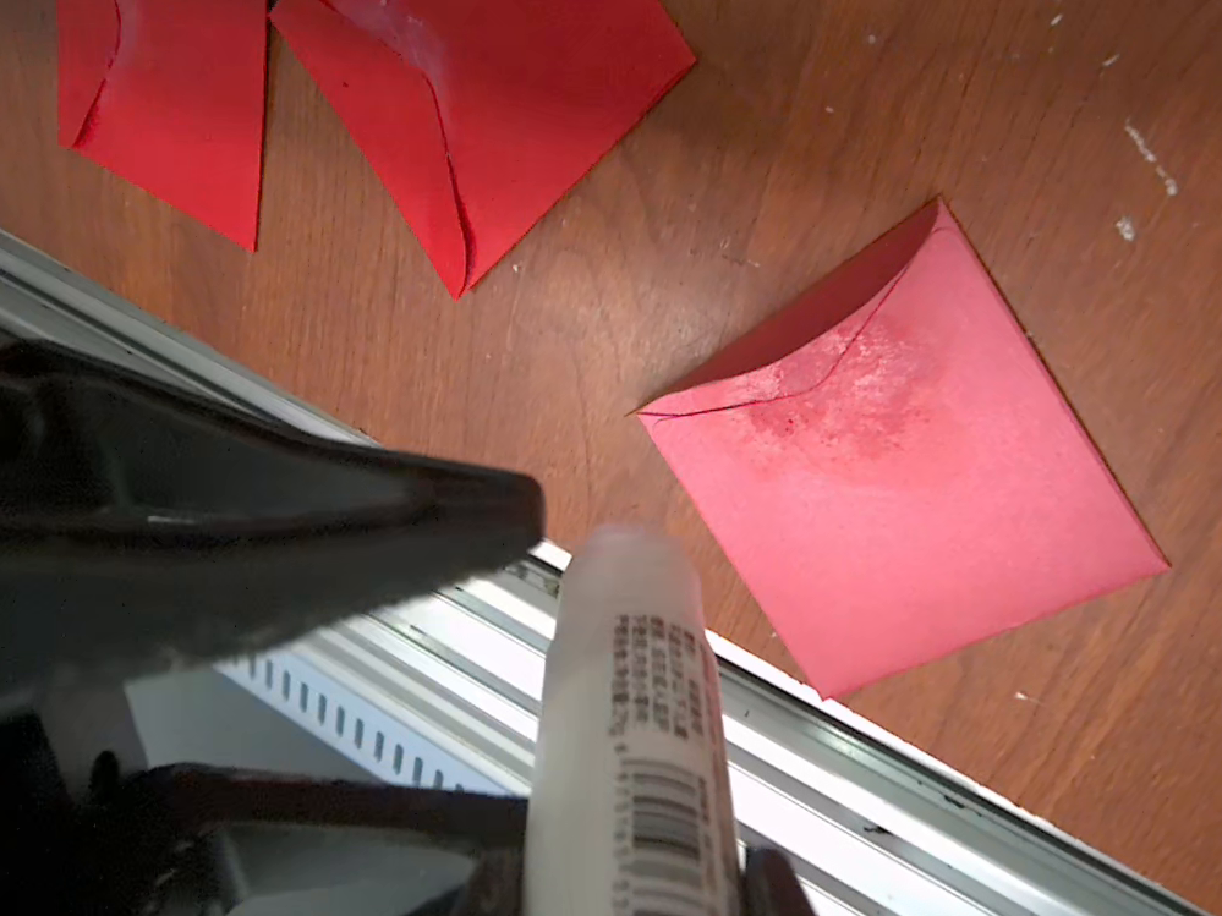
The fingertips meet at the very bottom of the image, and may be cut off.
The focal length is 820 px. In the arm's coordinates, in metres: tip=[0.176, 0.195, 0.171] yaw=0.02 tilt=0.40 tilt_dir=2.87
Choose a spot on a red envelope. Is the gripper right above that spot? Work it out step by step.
Red envelope: pixel (873, 444)
Spot straight below the gripper: (863, 433)
Gap right in the picture ~ 0.003 m
Gap up in the picture ~ -0.002 m
Picture right, in the arm's axes = (cos(yaw), sin(yaw)) = (cos(0.02), sin(0.02)) = (1.000, 0.020)
Picture up, in the arm's axes = (-sin(yaw), cos(yaw)) = (-0.020, 1.000)
Move = gap right * picture right + gap up * picture up = 0.003 * (1.000, 0.020) + (-0.002) * (-0.020, 1.000) = (0.003, -0.002) m
New position = tip + move = (0.176, 0.195) + (0.003, -0.002) = (0.179, 0.193) m
Distance to move = sqrt(0.003**2 + (-0.002)**2) = 0.004 m
Lined up (within 0.02 m)? 0.004 < 0.02, so yes
